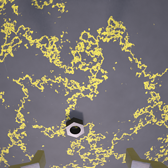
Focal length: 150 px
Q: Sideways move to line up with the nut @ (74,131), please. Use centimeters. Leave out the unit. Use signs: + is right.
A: -2
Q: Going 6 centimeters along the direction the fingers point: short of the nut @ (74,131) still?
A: yes
